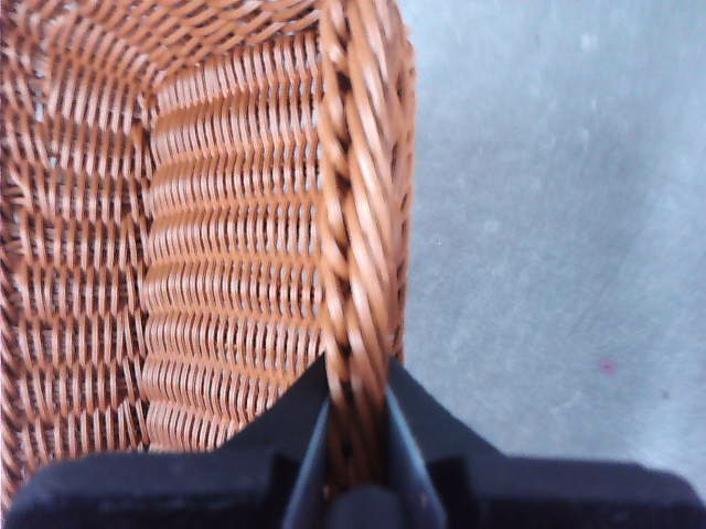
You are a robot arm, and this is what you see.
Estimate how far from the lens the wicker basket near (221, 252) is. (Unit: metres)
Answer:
0.197
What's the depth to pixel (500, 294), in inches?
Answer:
14.2
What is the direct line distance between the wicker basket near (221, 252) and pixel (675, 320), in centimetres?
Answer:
29.8
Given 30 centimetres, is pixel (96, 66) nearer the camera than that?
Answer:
Yes.
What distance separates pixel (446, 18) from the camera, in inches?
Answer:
17.6
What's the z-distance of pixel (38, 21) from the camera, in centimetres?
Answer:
19.2
